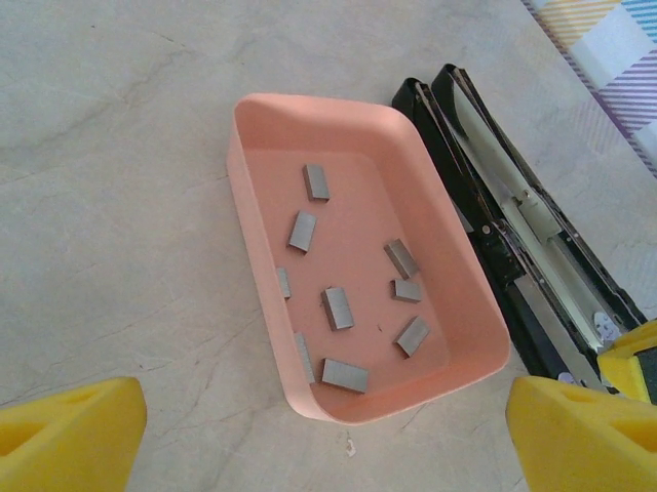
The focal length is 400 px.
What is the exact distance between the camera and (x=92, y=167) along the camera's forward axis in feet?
0.694

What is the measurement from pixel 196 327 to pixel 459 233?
164mm

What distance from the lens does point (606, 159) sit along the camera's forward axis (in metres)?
0.503

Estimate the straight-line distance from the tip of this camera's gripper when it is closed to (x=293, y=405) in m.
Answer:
0.112

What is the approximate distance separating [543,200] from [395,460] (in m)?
0.246

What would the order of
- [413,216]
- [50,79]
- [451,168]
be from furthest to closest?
[451,168] > [413,216] > [50,79]

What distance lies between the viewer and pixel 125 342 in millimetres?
182

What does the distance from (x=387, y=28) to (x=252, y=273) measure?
12.67 inches

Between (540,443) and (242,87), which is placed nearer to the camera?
(540,443)

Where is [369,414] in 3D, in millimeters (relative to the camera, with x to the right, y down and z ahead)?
(21, 76, 183)

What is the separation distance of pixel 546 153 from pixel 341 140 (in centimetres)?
28.2

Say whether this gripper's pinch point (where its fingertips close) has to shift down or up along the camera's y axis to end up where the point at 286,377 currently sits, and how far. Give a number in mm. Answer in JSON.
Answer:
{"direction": "down", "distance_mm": 27}

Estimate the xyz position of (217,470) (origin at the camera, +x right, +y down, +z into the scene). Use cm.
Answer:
(-4.6, 9.8, 17.5)

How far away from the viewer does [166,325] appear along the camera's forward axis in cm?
19.3

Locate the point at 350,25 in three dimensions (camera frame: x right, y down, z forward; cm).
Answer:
(2.7, -21.3, 38.3)

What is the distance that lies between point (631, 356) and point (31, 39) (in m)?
0.382

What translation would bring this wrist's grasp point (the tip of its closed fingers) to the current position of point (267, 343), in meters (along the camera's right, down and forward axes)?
(-0.030, 0.015, 0.118)

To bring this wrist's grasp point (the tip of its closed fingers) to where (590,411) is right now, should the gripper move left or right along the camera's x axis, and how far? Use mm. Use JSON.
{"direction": "right", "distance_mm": 47}

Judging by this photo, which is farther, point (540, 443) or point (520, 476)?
point (520, 476)

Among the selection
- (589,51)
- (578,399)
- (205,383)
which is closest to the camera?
(578,399)

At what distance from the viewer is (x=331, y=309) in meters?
0.230

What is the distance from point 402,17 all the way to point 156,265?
389 millimetres

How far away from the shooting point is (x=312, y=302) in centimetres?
23.2

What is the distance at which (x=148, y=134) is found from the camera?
0.235 metres

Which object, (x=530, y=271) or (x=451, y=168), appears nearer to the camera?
(x=530, y=271)

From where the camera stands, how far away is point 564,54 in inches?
26.33

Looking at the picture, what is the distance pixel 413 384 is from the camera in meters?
0.232
